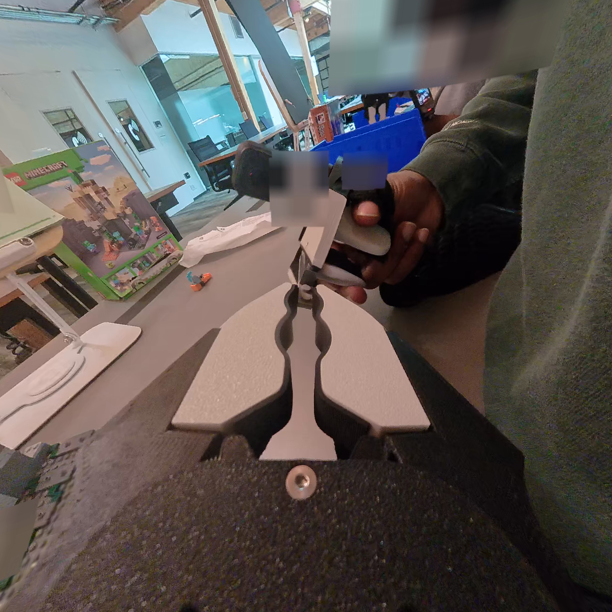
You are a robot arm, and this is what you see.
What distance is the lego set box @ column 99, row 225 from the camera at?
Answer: 51.3 centimeters
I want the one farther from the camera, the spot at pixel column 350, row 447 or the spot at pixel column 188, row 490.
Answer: The spot at pixel column 350, row 447
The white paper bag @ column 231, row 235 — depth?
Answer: 57.4 centimeters
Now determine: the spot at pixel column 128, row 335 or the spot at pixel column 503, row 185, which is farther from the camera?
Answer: The spot at pixel column 128, row 335
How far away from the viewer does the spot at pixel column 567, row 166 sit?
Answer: 11.6 centimeters
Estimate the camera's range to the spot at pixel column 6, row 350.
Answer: 251.3 centimeters
